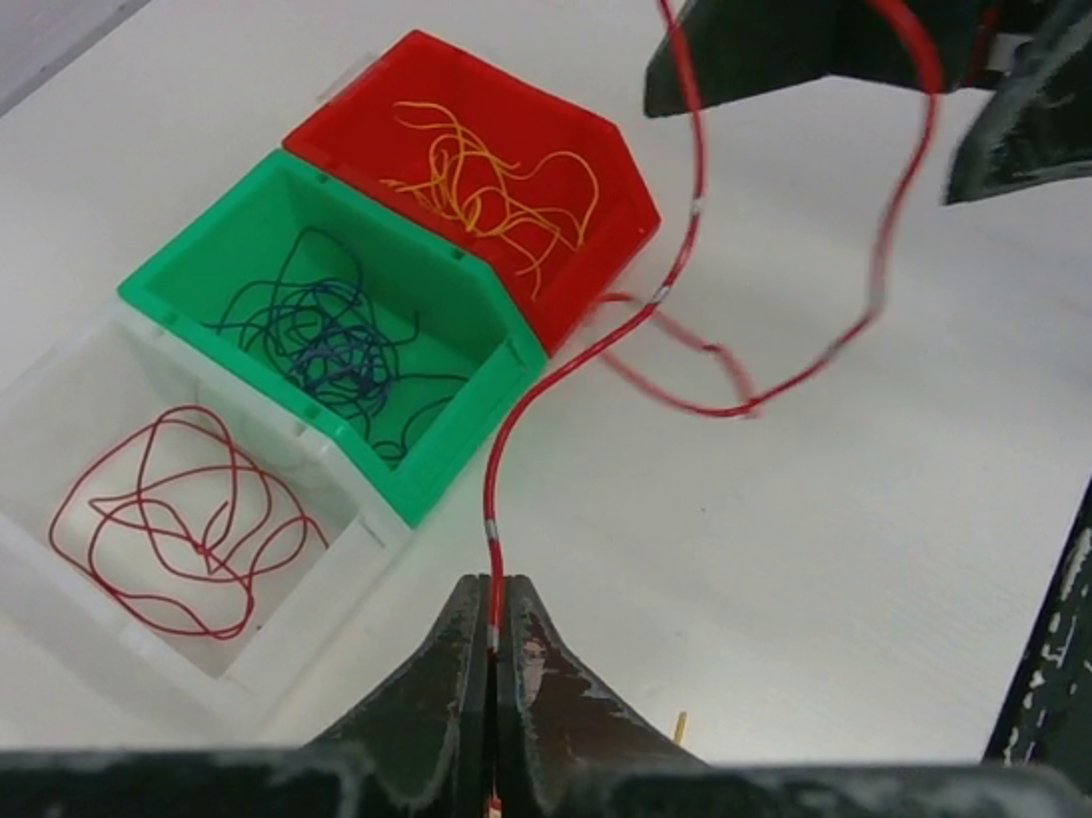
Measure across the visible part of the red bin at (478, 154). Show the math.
Real span: about 18.4 cm
Opposite edges: (366, 71), (621, 269)
Span in the image = sqrt((621 - 366)^2 + (269 - 71)^2) = 323 px
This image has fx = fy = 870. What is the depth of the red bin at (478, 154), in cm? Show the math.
Distance = focal length * real span / span in the image = 870 * 18.4 / 323 = 49.6 cm
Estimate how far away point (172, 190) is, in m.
0.549
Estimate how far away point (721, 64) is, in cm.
22.0
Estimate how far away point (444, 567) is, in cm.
44.3
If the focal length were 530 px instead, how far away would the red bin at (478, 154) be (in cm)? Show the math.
Distance = focal length * real span / span in the image = 530 * 18.4 / 323 = 30.2 cm
